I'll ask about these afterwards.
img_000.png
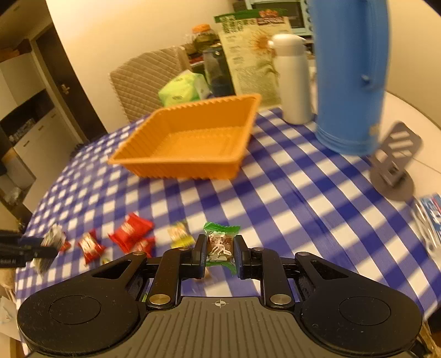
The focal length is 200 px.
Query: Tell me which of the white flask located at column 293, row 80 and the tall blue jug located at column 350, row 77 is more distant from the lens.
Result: The white flask.
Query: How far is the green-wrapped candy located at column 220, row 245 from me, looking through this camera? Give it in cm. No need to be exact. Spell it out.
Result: Thirteen centimetres.
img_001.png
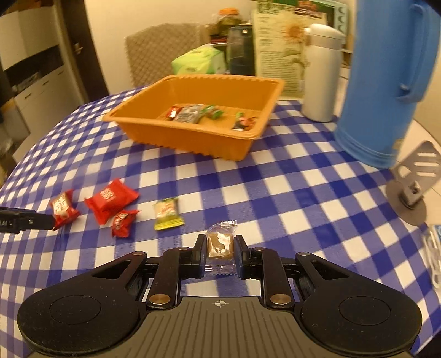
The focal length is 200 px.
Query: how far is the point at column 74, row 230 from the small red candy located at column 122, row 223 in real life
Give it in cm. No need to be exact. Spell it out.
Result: Nine centimetres.
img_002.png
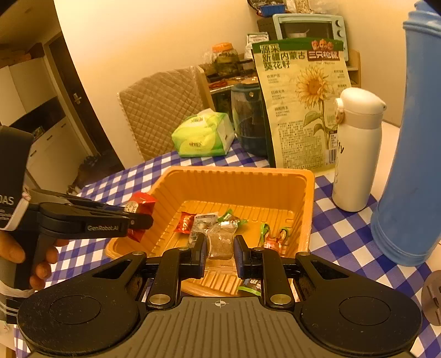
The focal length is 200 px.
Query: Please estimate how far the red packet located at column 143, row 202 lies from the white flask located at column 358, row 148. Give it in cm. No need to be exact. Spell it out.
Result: Twenty-eight centimetres.
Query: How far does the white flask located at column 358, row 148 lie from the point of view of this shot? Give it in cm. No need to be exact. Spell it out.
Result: Twenty-two centimetres.
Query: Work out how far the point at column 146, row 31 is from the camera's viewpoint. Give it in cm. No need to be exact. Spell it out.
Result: Eighty-eight centimetres.
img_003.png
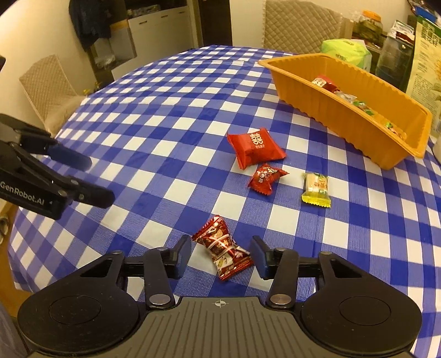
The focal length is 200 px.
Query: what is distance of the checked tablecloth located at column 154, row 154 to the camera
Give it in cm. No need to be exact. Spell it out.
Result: Twenty-six centimetres.
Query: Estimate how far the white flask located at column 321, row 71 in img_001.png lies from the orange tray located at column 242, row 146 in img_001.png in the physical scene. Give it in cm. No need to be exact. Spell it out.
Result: Twenty centimetres.
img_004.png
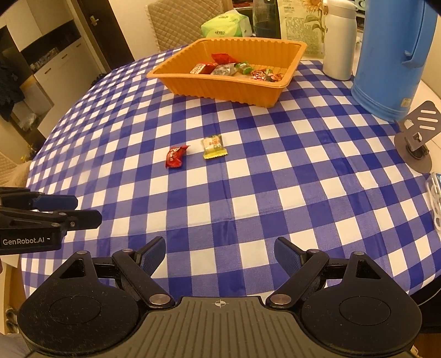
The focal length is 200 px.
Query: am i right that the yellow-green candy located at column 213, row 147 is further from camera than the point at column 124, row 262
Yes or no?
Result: Yes.
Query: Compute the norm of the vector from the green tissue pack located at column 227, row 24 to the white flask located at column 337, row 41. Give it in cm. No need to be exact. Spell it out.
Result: Thirty-five centimetres.
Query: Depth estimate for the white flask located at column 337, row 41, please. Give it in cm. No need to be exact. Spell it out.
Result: Twenty-seven centimetres.
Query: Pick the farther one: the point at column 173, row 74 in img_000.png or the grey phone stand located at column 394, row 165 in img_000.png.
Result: The point at column 173, row 74 in img_000.png.
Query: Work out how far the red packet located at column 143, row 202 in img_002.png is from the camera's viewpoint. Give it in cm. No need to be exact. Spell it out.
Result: Twenty-four centimetres.
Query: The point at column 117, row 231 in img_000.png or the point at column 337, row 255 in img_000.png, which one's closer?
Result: The point at column 337, row 255 in img_000.png.
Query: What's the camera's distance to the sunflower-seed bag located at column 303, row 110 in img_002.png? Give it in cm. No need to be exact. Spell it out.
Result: Thirty-two centimetres.
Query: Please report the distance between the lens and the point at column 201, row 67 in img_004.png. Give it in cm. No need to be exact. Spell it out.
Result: Thirty-seven centimetres.
